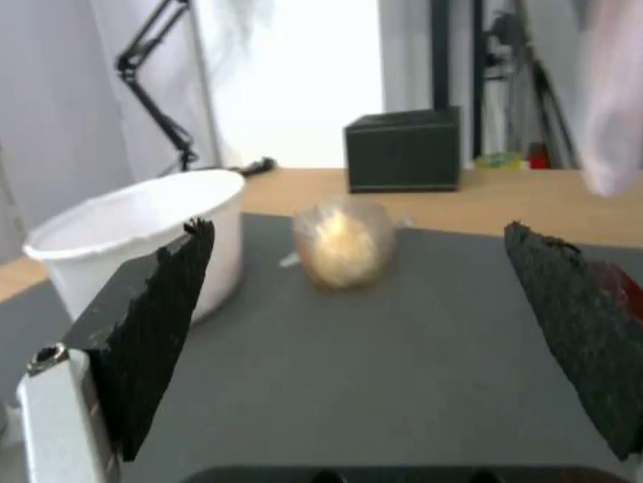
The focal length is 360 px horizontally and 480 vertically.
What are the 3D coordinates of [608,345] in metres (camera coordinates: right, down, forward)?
(0.066, 0.018, 0.080)

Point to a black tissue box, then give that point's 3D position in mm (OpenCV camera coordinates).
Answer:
(404, 150), at (146, -119, 614)

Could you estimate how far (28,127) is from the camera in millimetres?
943

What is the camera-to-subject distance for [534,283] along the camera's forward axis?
107mm

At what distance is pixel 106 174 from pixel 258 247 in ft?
2.828

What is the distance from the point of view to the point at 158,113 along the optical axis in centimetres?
88.2

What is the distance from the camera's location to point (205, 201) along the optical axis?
53.0 cm

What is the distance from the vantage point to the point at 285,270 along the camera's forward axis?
472 millimetres

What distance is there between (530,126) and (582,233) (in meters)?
2.445

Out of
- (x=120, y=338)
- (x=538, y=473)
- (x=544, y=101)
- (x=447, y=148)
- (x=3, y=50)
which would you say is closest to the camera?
(x=538, y=473)

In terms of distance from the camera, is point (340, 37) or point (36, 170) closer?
point (340, 37)

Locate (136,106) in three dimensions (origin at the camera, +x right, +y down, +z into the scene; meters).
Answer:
(-0.593, -0.327, 1.161)

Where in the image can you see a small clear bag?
[344, 242]

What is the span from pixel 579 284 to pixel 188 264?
0.108 metres

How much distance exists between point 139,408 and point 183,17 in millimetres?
1063

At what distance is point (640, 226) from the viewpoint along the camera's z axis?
418 mm

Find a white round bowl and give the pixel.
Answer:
(149, 227)

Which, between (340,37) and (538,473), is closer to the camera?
(538,473)

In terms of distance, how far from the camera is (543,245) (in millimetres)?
104

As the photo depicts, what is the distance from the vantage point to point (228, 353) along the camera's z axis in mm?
355
